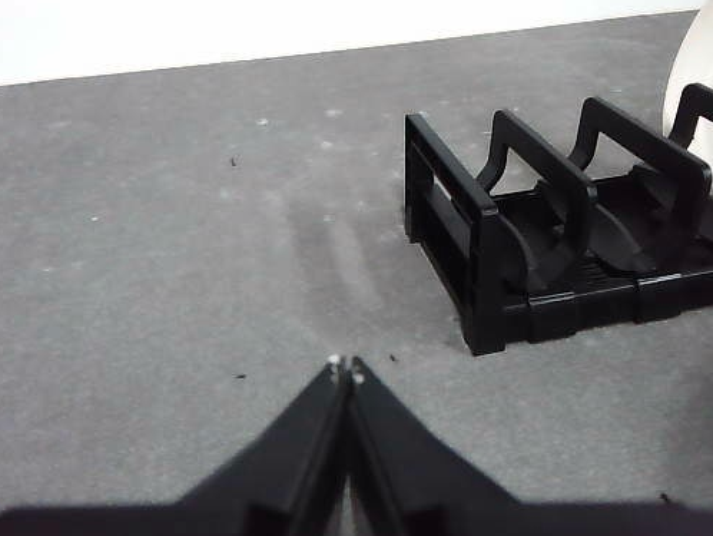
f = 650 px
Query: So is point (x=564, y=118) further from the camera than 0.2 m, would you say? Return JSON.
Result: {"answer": true}
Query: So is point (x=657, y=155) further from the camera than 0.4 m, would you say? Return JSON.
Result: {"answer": false}
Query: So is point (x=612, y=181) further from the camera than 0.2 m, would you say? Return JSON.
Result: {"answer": true}
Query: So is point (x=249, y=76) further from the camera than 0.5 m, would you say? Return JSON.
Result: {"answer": true}
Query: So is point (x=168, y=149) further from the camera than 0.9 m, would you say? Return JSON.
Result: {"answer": false}
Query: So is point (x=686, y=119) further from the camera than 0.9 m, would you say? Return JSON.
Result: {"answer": false}
